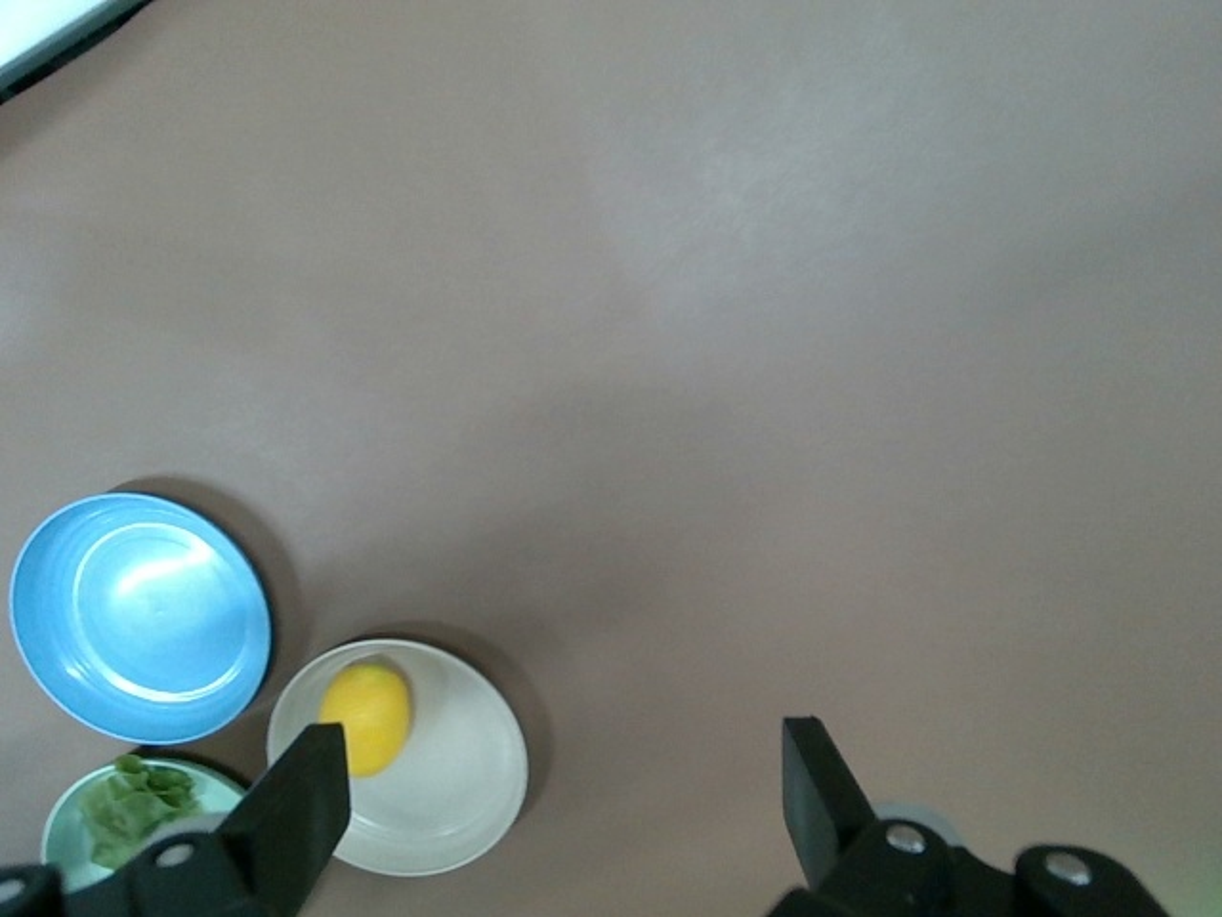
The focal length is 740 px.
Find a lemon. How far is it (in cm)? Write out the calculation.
Position in the image: (365, 717)
Opposite edges: (344, 668), (395, 758)
Apparent size = √((395 − 344)² + (758 − 668)²) = 103 px
True size ≈ 7.4 cm
Distance = focal length × true size / apparent size = 740 × 7.4 / 103 = 53.2 cm
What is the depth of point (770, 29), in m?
0.458
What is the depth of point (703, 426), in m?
0.510
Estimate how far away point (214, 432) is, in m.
0.533
